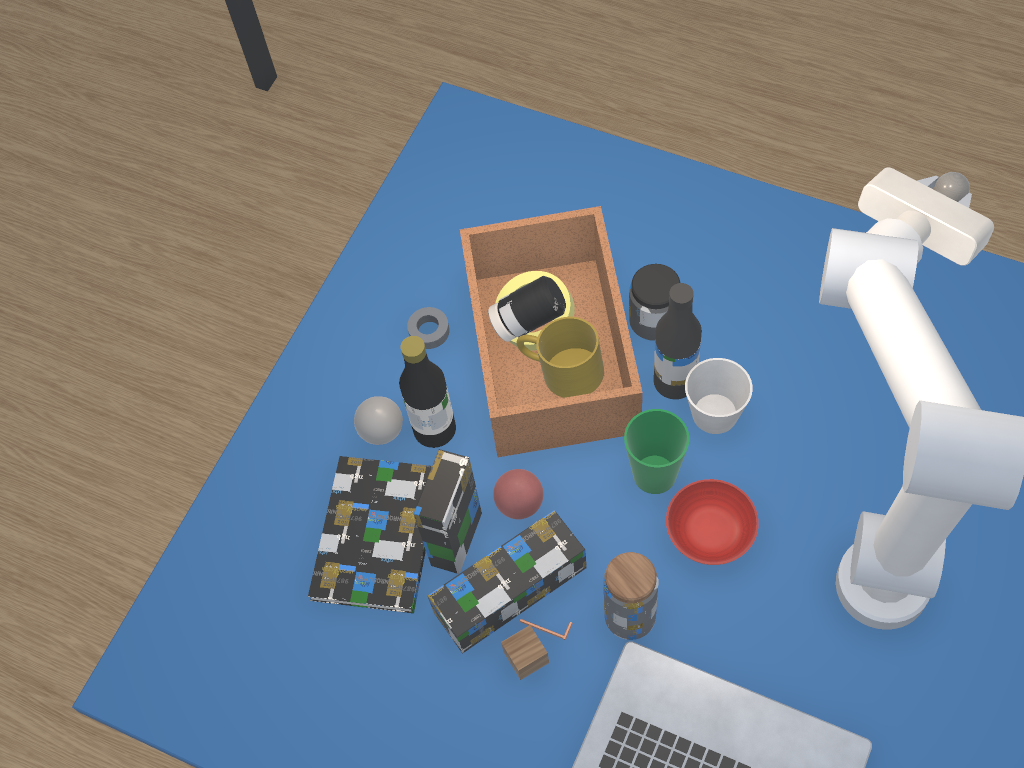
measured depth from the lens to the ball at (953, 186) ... 1.70 meters.
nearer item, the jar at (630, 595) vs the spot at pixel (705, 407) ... The jar at (630, 595).
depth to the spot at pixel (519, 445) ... 1.87 meters.
